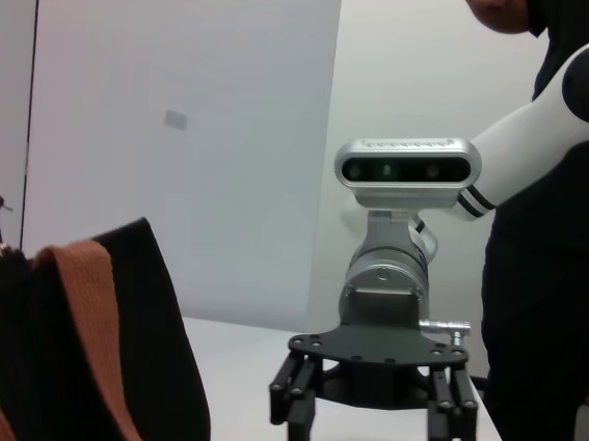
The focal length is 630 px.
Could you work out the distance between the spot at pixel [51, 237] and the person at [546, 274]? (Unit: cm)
70.9
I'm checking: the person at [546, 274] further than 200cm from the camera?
No
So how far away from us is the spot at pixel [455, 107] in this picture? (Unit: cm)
173.5
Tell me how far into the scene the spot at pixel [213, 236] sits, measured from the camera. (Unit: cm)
88.6
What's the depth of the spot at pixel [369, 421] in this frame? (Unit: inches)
24.6
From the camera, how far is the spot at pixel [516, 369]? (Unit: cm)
99.3
